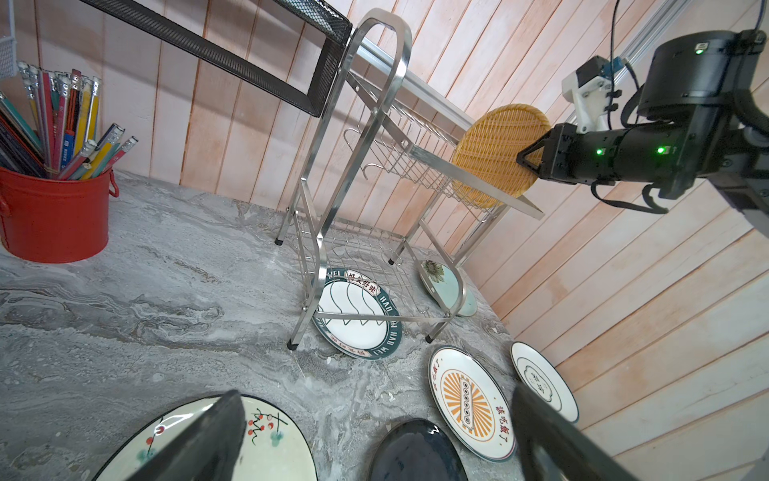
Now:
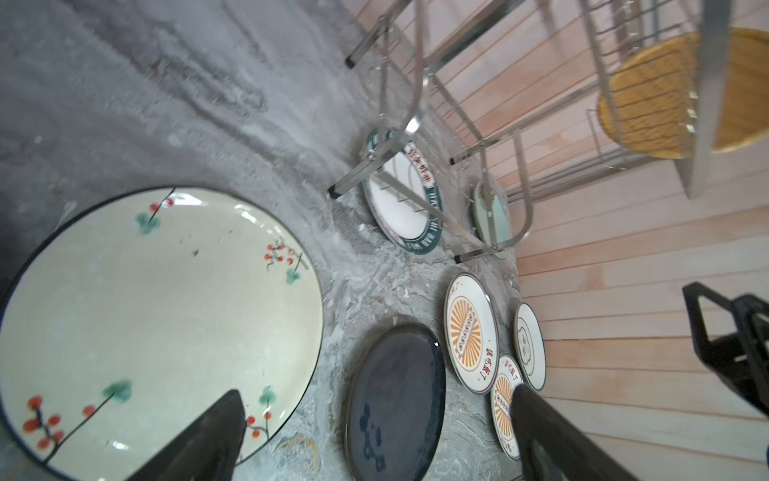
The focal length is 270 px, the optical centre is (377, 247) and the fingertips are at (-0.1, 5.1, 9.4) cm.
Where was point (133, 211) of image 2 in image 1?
[134, 452]
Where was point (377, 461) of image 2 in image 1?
out of view
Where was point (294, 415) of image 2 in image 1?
out of view
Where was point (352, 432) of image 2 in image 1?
out of view
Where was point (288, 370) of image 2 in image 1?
out of view
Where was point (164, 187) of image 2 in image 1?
[155, 419]
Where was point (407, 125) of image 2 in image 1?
[318, 274]
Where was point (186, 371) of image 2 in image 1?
out of view
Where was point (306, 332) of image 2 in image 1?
out of view
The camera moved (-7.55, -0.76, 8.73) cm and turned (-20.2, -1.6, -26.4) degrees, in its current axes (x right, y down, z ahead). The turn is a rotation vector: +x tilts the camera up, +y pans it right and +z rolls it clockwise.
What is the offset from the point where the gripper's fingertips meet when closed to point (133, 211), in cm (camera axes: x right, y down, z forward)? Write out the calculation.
In image 1: (134, 452)
Lens distortion: small, but non-square pixels can throw off triangulation
Depth ~ 19.4 cm
Right of the camera = (x - centre x) * depth / focal length = (133 - 377) * 19.4 / 270 = -17.5 cm
Down from the camera = (y - centre y) * depth / focal length = (211 - 247) * 19.4 / 270 = -2.6 cm
Offset = (right, down, depth) - fingertips = (-17.5, -2.6, 19.4) - (-0.1, 5.1, 9.4) = (-17.4, -7.7, 10.0) cm
Between the fingers? no
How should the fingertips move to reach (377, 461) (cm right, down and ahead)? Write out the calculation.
In image 1: out of view, so can't triangulate
Depth ~ 29.8 cm
Right of the camera ~ 0.0 cm
Down from the camera ~ 22.0 cm
Offset = (right, down, depth) - fingertips = (0.0, 22.0, 29.8) - (-0.1, 5.1, 9.4) = (0.1, 16.9, 20.4) cm
Between the fingers? no
